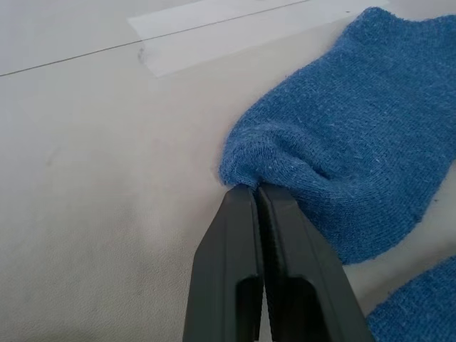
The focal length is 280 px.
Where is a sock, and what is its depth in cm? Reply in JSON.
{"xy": [353, 133], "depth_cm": 11.2}
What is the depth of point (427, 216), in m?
0.105
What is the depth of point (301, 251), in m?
0.064
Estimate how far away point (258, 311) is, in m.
0.063
